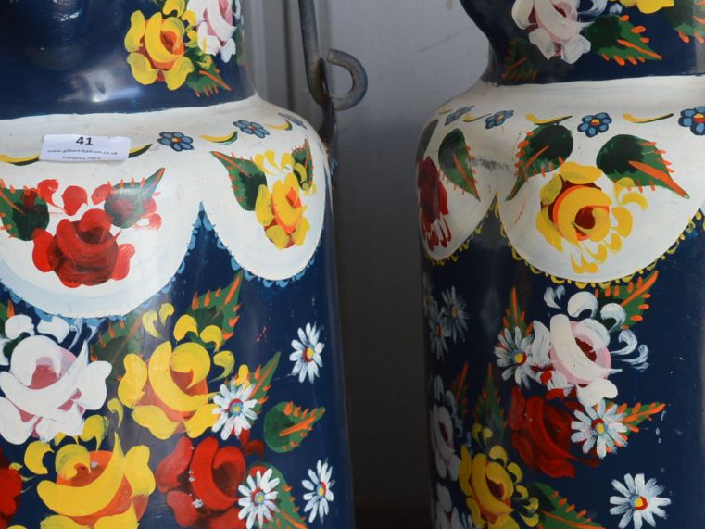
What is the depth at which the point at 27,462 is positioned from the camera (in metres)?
0.90

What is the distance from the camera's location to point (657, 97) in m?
0.90

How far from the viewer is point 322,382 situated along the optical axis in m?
0.99

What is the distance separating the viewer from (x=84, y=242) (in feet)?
2.86

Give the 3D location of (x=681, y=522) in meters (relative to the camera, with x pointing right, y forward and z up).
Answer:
(0.20, 0.91, -0.16)

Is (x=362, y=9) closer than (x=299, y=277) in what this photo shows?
No

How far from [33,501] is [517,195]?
351mm

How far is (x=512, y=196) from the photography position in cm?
91

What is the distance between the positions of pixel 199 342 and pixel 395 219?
0.57 meters

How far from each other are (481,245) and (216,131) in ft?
0.60

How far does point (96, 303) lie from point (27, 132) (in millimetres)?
117

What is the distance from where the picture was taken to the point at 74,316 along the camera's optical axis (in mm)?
879

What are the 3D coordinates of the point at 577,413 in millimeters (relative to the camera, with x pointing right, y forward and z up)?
(140, 915, -92)

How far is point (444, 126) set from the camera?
38.5 inches

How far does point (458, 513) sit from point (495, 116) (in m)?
0.28

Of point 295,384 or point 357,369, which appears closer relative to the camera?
point 295,384

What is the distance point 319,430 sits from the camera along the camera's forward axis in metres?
0.99

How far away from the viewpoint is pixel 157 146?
2.94 ft

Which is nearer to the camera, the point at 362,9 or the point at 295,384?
the point at 295,384

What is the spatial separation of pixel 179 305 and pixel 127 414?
73 millimetres

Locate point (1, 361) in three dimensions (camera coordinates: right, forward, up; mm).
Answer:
(-211, 887, -58)
